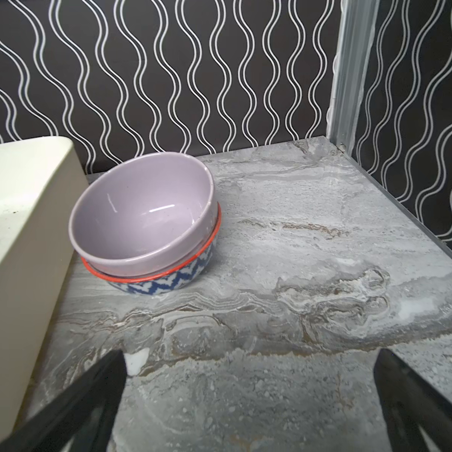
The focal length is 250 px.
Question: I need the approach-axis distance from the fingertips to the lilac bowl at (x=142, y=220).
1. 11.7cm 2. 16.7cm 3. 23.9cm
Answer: 2

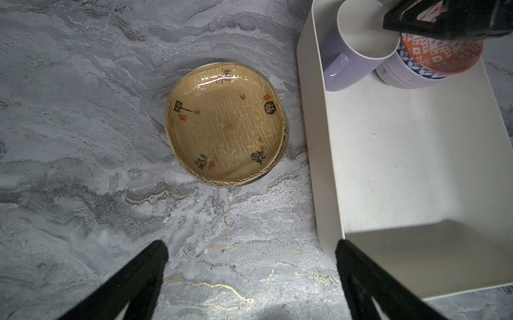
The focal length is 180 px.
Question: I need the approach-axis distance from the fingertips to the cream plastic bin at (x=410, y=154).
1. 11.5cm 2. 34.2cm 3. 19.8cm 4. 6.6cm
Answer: 3

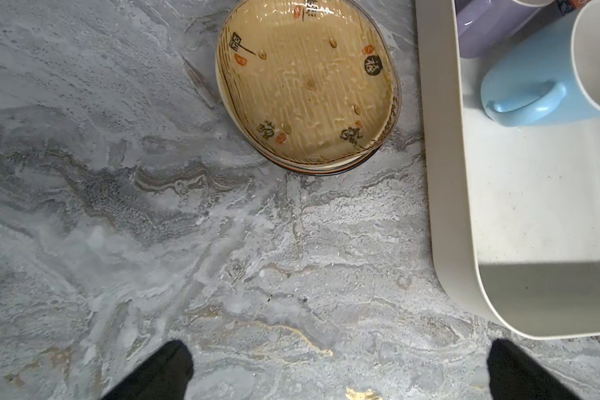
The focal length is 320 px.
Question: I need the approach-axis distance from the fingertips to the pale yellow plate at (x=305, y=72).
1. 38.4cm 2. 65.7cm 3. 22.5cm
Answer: 3

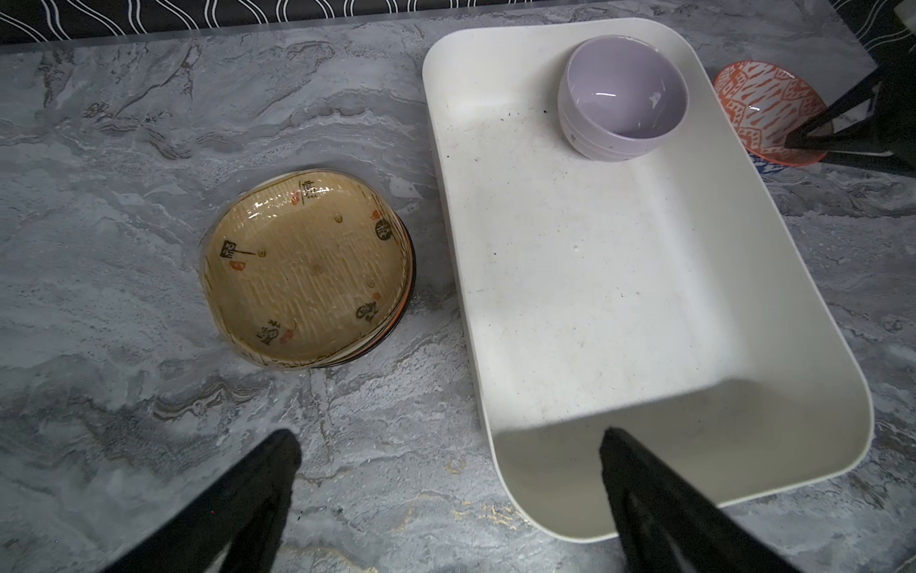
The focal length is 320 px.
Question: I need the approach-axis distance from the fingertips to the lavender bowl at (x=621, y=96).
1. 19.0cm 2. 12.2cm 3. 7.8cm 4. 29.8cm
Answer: 4

